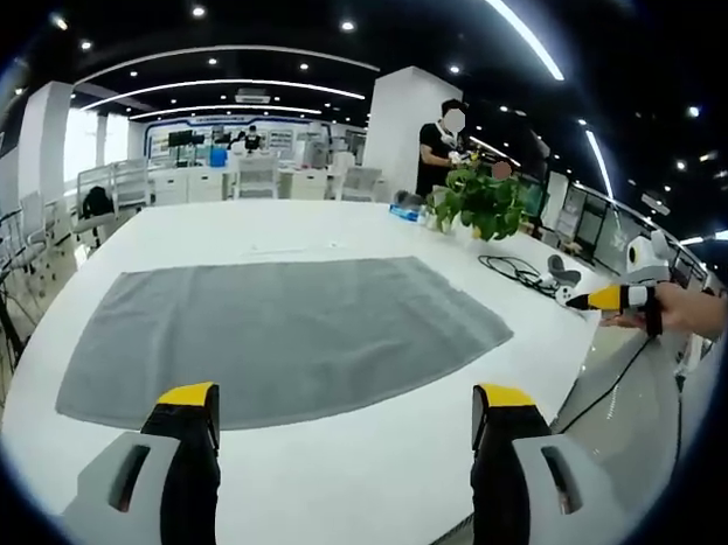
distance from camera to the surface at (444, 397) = 25.6 centimetres
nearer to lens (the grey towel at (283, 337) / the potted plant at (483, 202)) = the grey towel
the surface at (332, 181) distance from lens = 296.5 centimetres
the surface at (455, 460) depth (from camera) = 17.9 centimetres
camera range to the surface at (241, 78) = 341.3 centimetres
